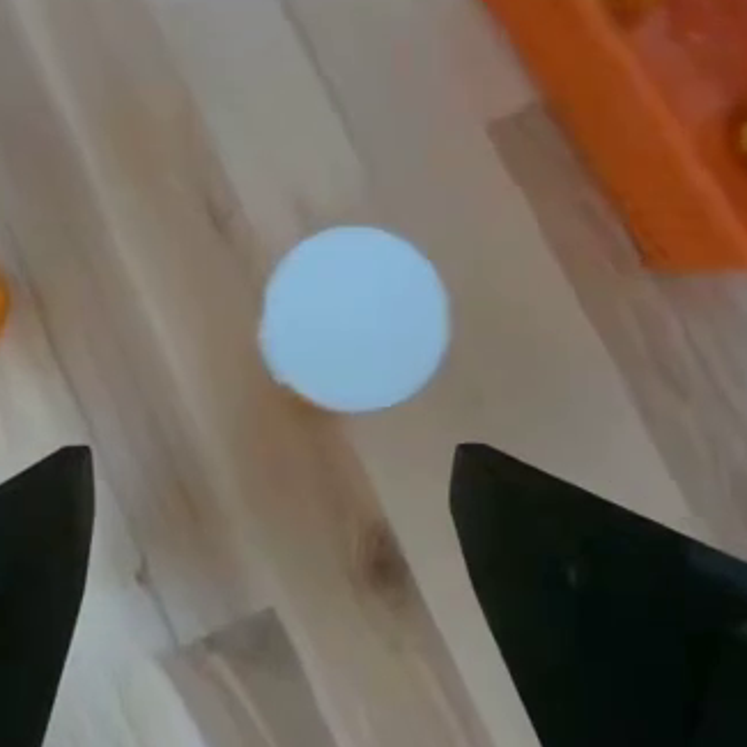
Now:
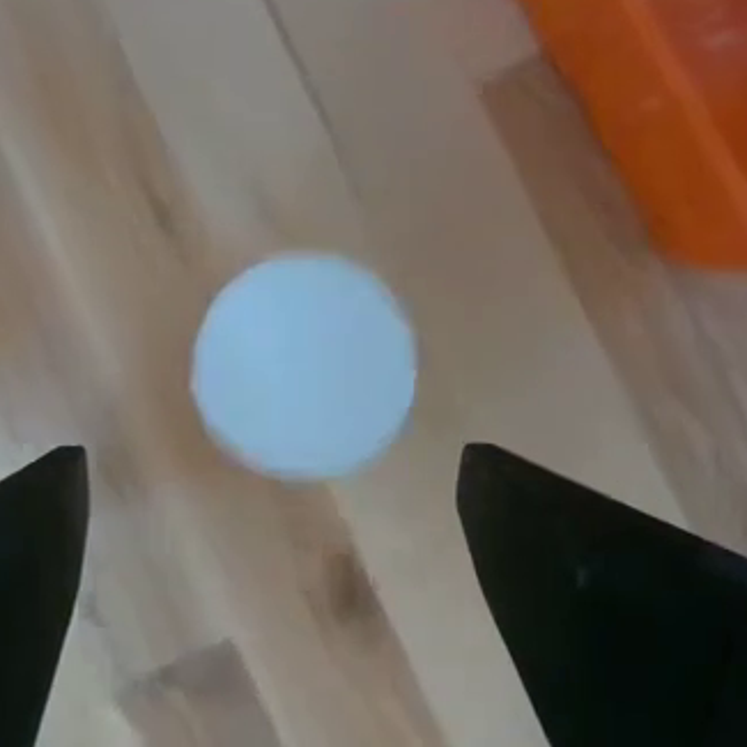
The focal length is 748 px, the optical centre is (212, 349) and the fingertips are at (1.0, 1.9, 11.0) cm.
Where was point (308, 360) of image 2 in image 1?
[359, 310]
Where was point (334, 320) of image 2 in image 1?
[380, 277]
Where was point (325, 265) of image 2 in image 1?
[373, 233]
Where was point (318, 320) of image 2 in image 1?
[367, 277]
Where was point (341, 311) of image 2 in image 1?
[386, 270]
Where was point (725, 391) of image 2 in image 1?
[714, 387]
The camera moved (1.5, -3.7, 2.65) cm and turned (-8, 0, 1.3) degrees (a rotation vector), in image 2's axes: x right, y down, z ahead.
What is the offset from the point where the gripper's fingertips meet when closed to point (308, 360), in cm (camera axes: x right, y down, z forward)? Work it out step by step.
Match in image 1: (359, 310)
Lens distortion: small
Corrected for the turn = (359, 310) rotated by (8, 0, -1.3) degrees = (359, 200)
Shift in y = 200 - 360 = -160 px
Pixels from centre = 200 - 349 = -149 px
Depth = (focal length · move down - pixels from centre · move ahead) / shift = (748 · (-3.7) - (-149) · 2.65) / (-160) = (-2767.6 - (-394.85)) / (-160) = -2372.75 / (-160) = 14.8 cm
Right of the camera = (x - centre x) · depth / focal length = (308 - 212) · 14.8 / 748 = 1.9 cm
Down from the camera = (y - centre y) · depth / focal length = (360 - 349) · 14.8 / 748 = 0.2 cm
From the fingertips = (right, down, depth) - fingertips = (1.9, 0.2, 14.8) - (1.0, 1.9, 11.0) = (0.9, -1.7, 3.8) cm
If I closed now, would that point be between the fingertips? no
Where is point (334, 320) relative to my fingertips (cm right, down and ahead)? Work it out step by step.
Match in image 1: (380, 277)
Lens distortion: small
Corrected for the turn = (380, 277) rotated by (8, 0, -1.3) degrees = (381, 166)
Shift in y = 166 - 320 = -154 px
Pixels from centre = 166 - 349 = -183 px
Depth = (focal length · move down - pixels from centre · move ahead) / shift = (748 · (-3.7) - (-183) · 2.65) / (-154) = (-2767.6 - (-484.95)) / (-154) = -2282.65 / (-154) = 14.8 cm
Right of the camera = (x - centre x) · depth / focal length = (334 - 212) · 14.8 / 748 = 2.4 cm
Down from the camera = (y - centre y) · depth / focal length = (320 - 349) · 14.8 / 748 = -0.6 cm
From the fingertips = (right, down, depth) - fingertips = (2.4, -0.6, 14.8) - (1.0, 1.9, 11.0) = (1.4, -2.5, 3.8) cm
If I closed now, would that point be between the fingertips? no
